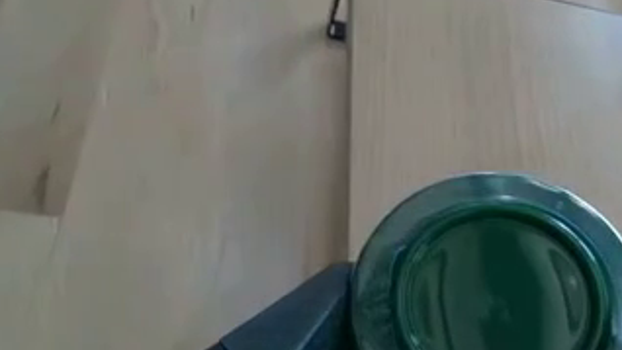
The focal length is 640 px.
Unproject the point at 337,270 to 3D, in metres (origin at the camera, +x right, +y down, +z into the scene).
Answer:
(0.005, 0.015, 0.103)

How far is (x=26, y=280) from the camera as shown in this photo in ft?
0.771

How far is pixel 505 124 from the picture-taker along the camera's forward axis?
244 millimetres

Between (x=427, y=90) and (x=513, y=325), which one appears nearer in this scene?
(x=513, y=325)

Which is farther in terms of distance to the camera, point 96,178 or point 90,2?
point 90,2

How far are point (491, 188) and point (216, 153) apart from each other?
0.621ft

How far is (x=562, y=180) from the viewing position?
23.4 centimetres

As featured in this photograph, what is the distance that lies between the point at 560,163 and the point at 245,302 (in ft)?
0.435

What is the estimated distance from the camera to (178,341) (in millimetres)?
231

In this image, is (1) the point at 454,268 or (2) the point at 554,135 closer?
(1) the point at 454,268

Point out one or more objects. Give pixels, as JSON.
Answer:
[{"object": "green-lidded clear glass spice jar", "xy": [499, 306]}]

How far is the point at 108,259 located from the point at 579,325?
0.194 m

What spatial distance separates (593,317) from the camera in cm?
8.1

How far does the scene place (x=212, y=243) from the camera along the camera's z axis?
25.1 centimetres

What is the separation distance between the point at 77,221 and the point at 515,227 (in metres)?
0.194

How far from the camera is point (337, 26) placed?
0.312m

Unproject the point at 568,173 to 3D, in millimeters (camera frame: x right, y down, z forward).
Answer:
(102, -1, 237)

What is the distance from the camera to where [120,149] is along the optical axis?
0.264 m
